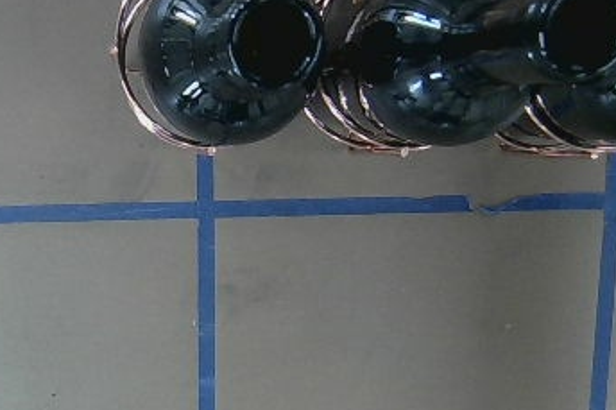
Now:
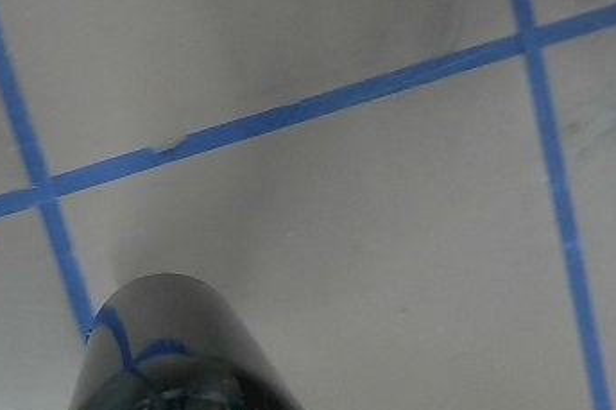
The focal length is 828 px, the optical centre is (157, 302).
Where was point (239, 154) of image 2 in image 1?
out of view
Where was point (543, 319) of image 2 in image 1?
out of view
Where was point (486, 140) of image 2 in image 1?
[152, 279]
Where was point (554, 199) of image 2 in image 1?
[200, 341]
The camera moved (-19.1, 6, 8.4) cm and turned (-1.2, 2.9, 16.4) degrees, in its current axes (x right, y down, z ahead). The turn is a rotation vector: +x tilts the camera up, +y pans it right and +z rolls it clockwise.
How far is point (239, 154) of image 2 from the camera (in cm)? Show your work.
In image 1: out of view, so can't triangulate
Estimated depth: about 39.0 cm
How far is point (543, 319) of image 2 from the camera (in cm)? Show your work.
In image 1: out of view, so can't triangulate
Estimated depth: about 42.2 cm
